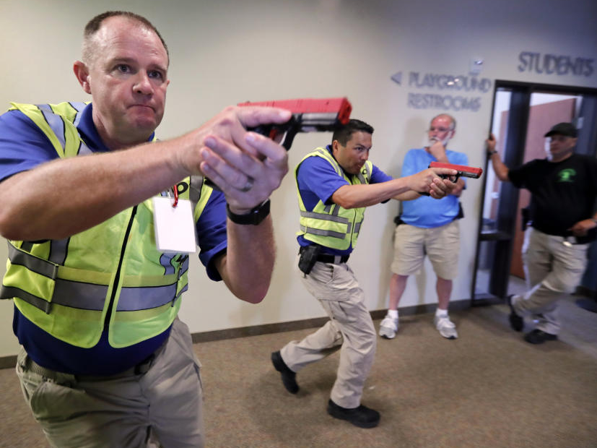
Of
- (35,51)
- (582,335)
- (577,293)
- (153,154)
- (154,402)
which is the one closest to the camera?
(153,154)

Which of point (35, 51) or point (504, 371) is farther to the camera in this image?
point (504, 371)

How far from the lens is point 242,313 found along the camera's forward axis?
9.80ft

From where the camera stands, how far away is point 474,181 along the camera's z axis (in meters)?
3.50

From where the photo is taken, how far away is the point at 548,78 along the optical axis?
3576 millimetres

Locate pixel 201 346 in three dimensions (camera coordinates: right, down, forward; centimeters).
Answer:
(-78, 97, 286)

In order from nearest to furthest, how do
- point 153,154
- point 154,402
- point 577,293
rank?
point 153,154, point 154,402, point 577,293

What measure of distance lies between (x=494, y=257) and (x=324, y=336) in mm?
2561

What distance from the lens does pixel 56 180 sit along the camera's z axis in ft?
1.84

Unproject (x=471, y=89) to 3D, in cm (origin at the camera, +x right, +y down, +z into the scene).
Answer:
(159, -125, 333)

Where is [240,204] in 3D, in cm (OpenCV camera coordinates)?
(-11, -4, 69)

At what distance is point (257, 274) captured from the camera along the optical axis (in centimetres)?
96

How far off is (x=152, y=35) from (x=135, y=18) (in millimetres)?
62

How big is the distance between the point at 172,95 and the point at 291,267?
160 centimetres

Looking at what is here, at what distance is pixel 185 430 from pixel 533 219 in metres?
3.24

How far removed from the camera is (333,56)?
2.87 metres

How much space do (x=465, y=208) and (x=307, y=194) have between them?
211 centimetres

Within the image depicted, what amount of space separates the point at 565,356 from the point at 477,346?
0.64m

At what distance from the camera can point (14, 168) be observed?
0.63 metres

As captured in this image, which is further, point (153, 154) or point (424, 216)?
point (424, 216)

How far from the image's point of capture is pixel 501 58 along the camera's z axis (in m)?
3.38

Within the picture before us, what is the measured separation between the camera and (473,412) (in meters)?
2.20

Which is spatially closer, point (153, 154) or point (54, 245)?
point (153, 154)
